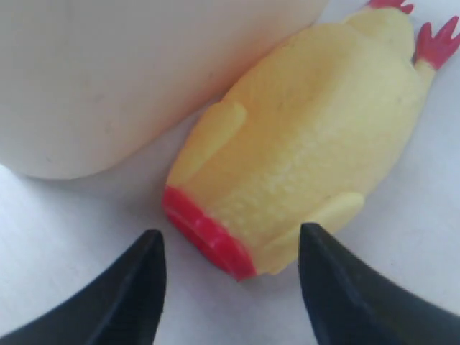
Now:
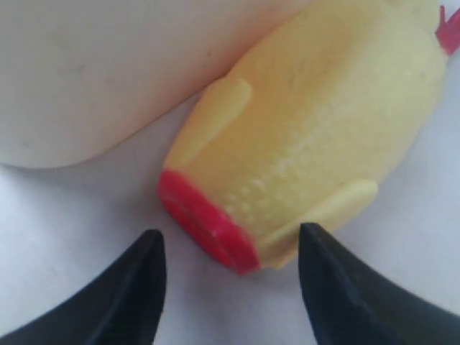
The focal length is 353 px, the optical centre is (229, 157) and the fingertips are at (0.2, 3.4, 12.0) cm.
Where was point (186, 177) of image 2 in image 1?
[186, 194]
